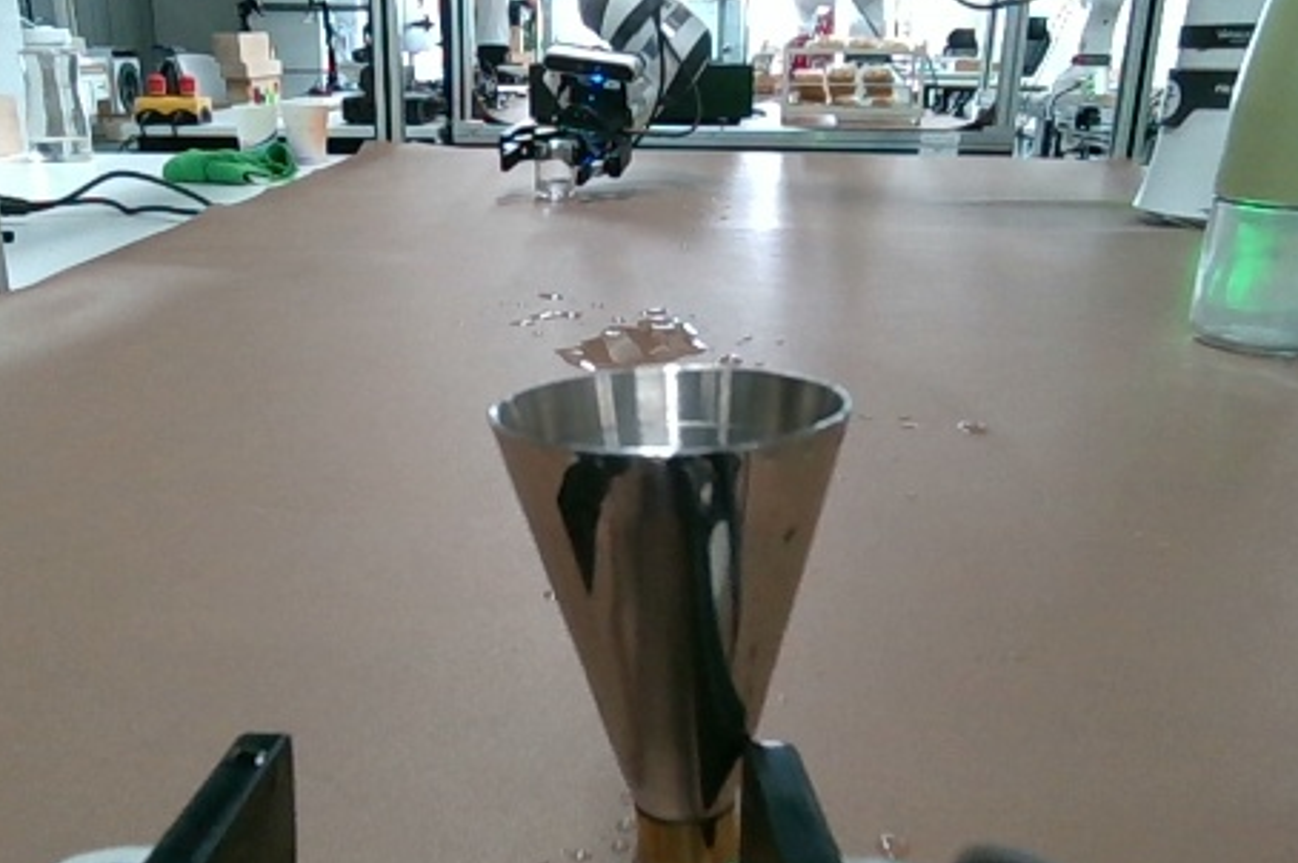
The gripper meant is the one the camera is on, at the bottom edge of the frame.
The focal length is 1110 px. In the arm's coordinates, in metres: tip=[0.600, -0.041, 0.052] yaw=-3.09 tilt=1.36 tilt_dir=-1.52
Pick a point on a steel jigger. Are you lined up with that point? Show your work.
Steel jigger: pixel (667, 564)
Where the gripper would land if lowered vertically: (513, 822)
Gap right in the picture ≈ 0.021 m
Gap up in the picture ≈ -0.020 m (measured in the arm's xy plane; from this camera angle, the point appears above the landing spot)
Picture right, in the arm's axes = (cos(yaw), sin(yaw)) = (cos(-3.09), sin(-3.09)) = (-0.999, -0.052)
Picture up, in the arm's axes = (-sin(yaw), cos(yaw)) = (0.052, -0.999)
Move = gap right × picture right + gap up × picture up = 0.021 × (-0.999, -0.052) + (-0.020) × (0.052, -0.999) = (-0.022, 0.019) m
Target = tip + move = (0.600, -0.041) + (-0.022, 0.019) = (0.578, -0.022) m
Distance to move = √((-0.022)² + 0.019²) = 0.029 m
Lined up (within 0.02 m)? 0.029 ≥ 0.02, so no
